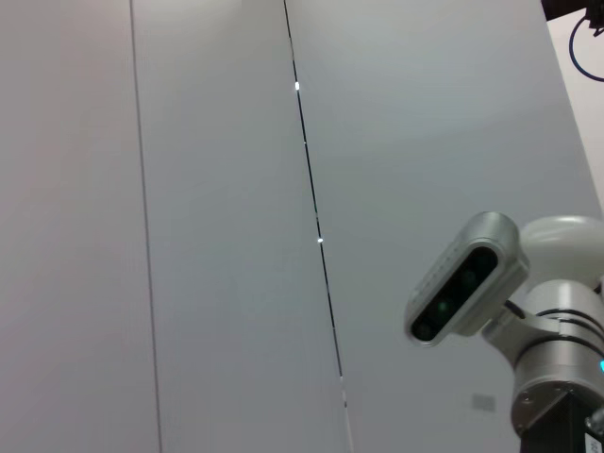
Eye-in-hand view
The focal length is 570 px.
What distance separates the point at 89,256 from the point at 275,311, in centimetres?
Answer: It comes to 30.7 cm.
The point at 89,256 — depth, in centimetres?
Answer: It's roughly 49.3 cm from the lens.
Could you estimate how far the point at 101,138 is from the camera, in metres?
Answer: Depth: 0.538 m.
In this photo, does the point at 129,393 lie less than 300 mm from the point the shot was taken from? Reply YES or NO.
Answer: NO
